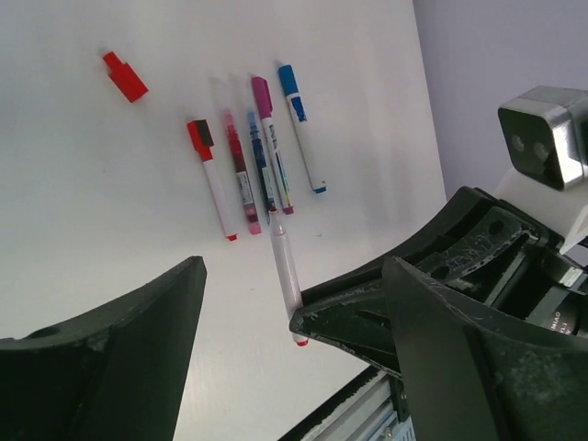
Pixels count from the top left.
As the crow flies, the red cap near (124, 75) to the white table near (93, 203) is 94mm.
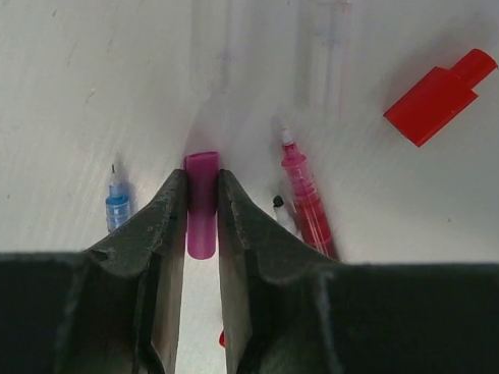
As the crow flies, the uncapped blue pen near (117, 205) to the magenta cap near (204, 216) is 34mm.
